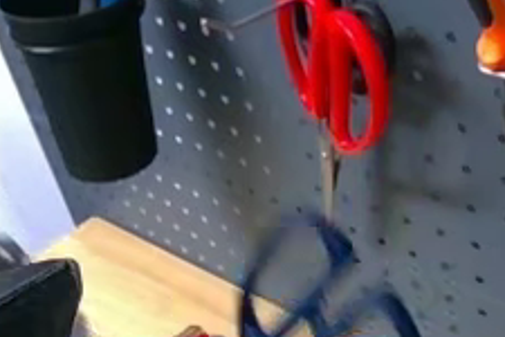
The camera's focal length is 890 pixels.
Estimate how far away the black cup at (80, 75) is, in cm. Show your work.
Real size ≈ 6.8 cm
Endpoints: (39, 93), (142, 49)
Size in the image = sqrt((142 - 39)^2 + (93 - 49)^2) = 112 px
Depth = focal length * real size / size in the image = 890 * 6.8 / 112 = 54.0 cm
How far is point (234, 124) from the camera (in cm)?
56.9
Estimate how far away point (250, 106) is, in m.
0.54
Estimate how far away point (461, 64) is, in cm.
40.3
